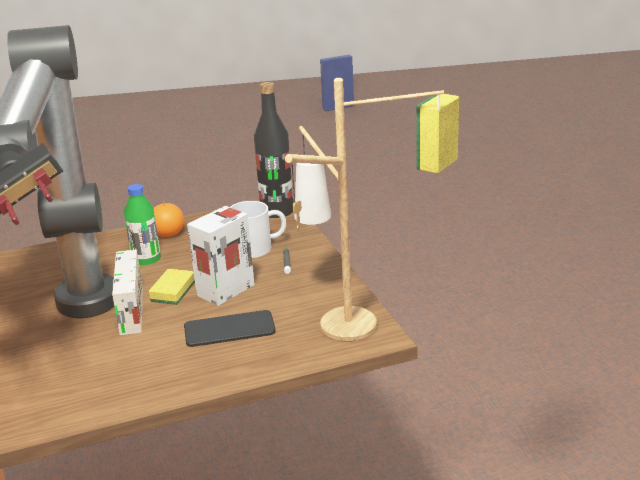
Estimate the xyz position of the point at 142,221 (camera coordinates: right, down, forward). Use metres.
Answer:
(-0.359, -0.037, 1.843)

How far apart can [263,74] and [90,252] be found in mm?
3497

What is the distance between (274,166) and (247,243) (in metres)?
0.304

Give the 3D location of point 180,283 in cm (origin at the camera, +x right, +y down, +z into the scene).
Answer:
(-27.0, 8.4, 176.2)

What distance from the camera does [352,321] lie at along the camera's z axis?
1635mm

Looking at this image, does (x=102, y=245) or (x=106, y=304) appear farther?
(x=102, y=245)

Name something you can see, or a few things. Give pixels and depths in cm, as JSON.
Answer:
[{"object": "box", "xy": [221, 254], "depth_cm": 169.7}, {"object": "cup", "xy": [312, 193], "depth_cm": 162.2}]

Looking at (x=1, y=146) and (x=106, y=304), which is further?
(x=106, y=304)

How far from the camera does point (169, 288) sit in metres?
1.747

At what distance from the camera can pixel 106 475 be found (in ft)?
7.527

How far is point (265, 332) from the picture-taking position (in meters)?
1.628

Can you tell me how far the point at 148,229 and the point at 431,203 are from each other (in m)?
1.907

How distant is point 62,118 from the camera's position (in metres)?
1.588

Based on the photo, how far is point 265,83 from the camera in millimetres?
1950

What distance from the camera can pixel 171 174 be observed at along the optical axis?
13.044ft

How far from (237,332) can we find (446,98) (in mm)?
551

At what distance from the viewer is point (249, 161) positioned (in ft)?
13.327

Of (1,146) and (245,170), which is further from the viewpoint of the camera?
(245,170)
